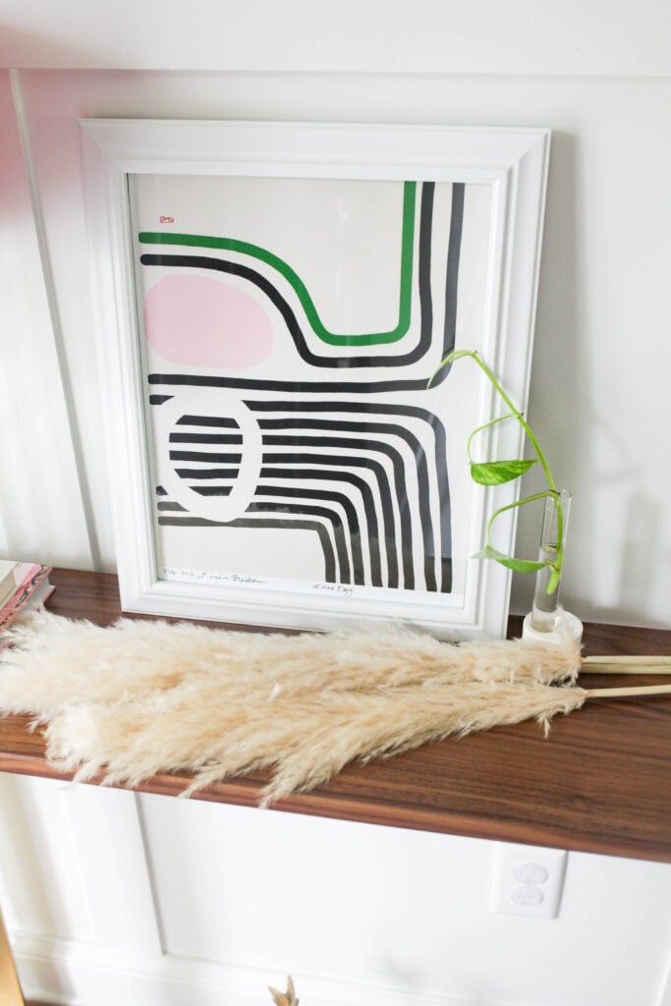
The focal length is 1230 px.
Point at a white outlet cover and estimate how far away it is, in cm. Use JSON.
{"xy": [528, 880], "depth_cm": 119.2}
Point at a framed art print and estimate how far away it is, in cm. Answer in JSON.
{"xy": [310, 362], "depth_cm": 108.5}
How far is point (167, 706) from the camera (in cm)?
105.7
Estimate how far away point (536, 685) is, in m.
1.074
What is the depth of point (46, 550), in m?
1.264
